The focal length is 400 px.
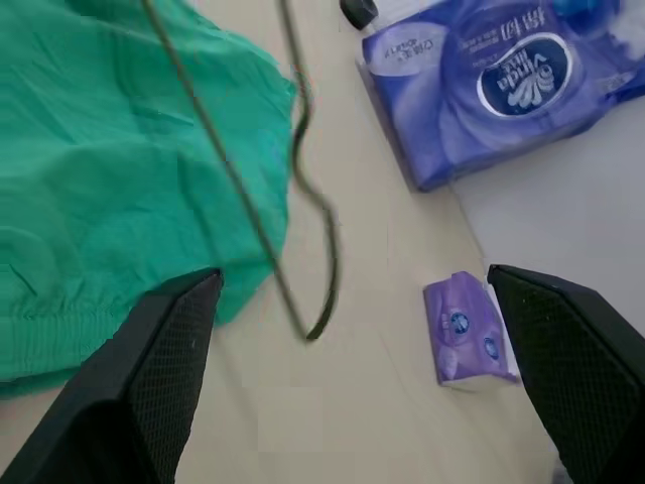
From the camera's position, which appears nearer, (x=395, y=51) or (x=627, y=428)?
(x=627, y=428)

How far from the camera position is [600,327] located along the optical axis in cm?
6.6

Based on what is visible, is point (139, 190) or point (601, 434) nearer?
point (601, 434)

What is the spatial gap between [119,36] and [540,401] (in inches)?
10.29

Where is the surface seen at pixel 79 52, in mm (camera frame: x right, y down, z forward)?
(-123, -97, 202)

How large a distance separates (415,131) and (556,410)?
521 millimetres

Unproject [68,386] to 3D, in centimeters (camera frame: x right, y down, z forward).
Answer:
(-3.7, 2.2, 5.8)

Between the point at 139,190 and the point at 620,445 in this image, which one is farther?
the point at 139,190

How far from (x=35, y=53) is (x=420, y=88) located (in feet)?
1.59

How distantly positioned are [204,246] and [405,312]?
294 millimetres

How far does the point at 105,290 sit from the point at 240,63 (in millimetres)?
236

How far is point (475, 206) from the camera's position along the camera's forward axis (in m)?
0.69

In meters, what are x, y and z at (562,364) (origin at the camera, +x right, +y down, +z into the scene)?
(0.045, 0.023, 0.073)

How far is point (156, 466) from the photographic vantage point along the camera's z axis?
6.4cm

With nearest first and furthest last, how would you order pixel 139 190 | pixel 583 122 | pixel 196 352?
pixel 196 352 → pixel 139 190 → pixel 583 122

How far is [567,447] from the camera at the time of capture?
71 millimetres

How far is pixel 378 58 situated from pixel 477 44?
136 mm

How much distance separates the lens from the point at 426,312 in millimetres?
476

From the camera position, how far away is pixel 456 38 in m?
0.55

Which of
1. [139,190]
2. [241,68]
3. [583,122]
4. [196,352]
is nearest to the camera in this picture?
[196,352]

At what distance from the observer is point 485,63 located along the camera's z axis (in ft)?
1.77

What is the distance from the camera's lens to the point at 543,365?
7.9 cm

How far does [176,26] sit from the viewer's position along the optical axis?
26.6cm
